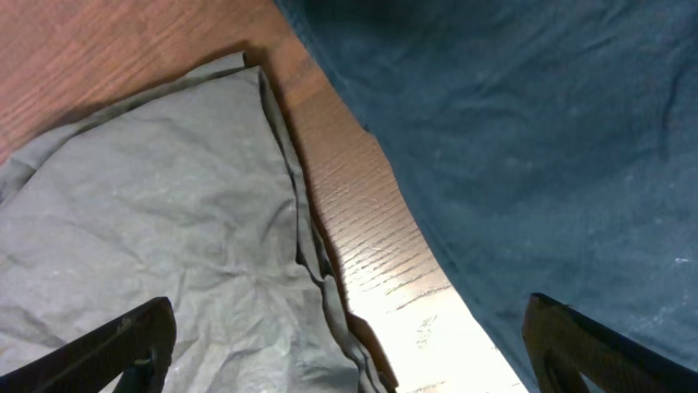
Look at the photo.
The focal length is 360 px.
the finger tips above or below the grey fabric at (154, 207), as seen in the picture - Below.
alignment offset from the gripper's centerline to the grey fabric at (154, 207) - Left: 14.5 centimeters and down: 4.8 centimeters.
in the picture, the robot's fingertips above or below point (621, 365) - Above.
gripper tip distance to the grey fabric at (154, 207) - 22.5 centimeters.
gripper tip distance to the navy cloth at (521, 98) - 19.1 centimeters.
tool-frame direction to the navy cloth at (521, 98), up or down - Up.
